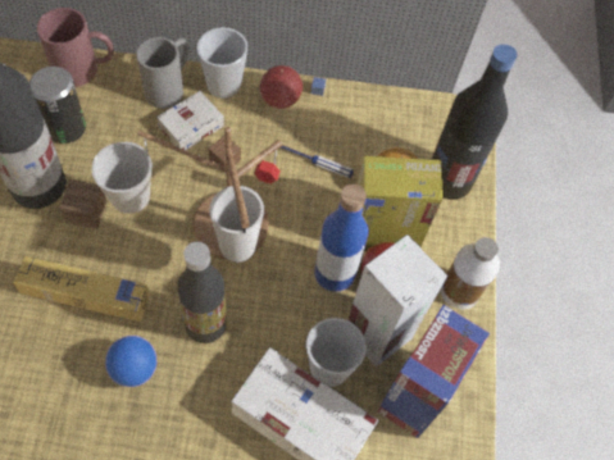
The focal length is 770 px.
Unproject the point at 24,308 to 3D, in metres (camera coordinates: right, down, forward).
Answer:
(-0.407, 0.113, 1.088)

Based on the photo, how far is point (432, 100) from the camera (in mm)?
1310

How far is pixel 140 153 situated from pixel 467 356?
1.685ft

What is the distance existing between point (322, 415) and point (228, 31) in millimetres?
625

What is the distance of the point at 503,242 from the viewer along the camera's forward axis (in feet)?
7.346

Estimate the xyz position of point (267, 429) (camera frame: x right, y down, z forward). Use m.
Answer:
(-0.051, 0.256, 0.992)

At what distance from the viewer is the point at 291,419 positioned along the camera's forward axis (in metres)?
0.982

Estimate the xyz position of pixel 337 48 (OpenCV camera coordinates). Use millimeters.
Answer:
(69, -409, 1730)

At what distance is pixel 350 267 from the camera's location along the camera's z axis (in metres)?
1.067

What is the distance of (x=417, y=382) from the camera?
2.944ft

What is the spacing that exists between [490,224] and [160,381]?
1.802 ft

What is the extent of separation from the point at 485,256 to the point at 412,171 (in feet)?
0.483

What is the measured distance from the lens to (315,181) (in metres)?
1.221

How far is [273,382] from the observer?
1.002m

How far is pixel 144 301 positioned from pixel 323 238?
27.4 centimetres

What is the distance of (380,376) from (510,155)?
4.795 ft

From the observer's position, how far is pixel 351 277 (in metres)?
1.110

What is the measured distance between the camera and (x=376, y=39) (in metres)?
1.692
